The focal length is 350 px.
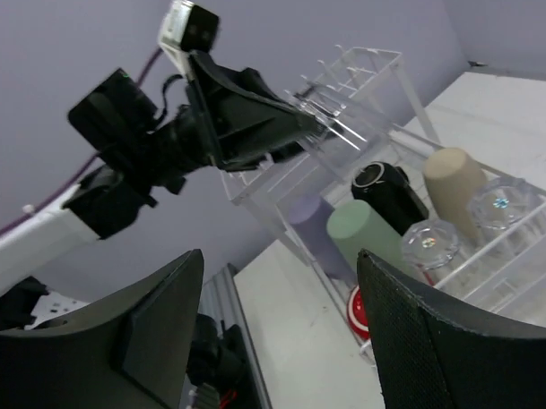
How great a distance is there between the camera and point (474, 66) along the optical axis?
0.782 metres

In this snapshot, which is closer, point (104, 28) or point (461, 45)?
point (104, 28)

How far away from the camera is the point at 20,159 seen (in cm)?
64.3

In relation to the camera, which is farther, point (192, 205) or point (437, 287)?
point (192, 205)

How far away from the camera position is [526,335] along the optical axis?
0.061m

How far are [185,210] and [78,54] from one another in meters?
0.347

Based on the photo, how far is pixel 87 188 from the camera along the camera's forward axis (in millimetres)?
360

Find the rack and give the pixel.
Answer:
(351,81)

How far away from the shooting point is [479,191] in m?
0.379

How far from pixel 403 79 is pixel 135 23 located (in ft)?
1.483

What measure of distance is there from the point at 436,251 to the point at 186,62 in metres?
0.309

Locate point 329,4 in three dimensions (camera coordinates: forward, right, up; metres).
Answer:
(0.670, 0.108, 0.384)

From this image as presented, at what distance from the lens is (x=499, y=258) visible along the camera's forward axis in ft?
1.184

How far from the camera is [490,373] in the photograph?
2.07 inches

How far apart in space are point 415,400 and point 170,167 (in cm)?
31.4

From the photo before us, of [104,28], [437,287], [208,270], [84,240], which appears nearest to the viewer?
[437,287]

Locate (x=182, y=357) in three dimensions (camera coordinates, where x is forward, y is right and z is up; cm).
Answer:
(11.6, -3.0, -5.1)

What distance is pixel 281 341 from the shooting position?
0.601 metres
